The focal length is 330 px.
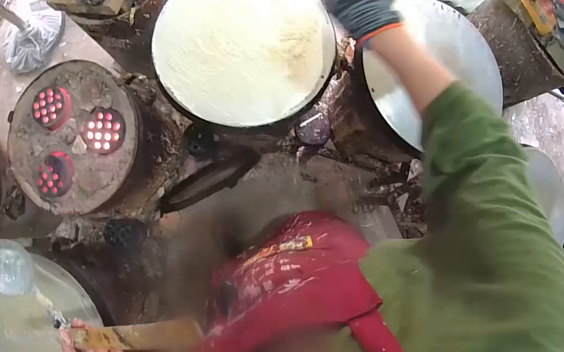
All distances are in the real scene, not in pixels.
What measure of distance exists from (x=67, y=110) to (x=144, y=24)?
1.078 ft

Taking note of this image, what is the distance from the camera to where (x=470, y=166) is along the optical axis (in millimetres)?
342

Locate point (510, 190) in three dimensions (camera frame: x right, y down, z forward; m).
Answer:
(0.232, 0.020, 0.276)

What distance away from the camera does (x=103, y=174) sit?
0.626m

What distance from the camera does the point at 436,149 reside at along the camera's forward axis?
1.203 feet

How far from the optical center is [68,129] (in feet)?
2.036

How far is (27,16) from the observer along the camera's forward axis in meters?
1.267

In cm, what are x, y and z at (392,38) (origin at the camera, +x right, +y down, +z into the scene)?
(13.0, -14.9, 33.7)

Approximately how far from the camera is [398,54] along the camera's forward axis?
342 millimetres

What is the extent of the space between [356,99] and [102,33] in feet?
2.341

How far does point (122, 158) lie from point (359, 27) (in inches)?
20.88

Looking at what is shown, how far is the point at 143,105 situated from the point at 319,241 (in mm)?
498

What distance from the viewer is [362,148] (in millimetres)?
957

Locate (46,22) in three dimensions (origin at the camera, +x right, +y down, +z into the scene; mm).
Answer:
(-1216, -797, 1280)

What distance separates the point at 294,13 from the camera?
0.649 meters

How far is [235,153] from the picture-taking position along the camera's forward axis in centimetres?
114.2
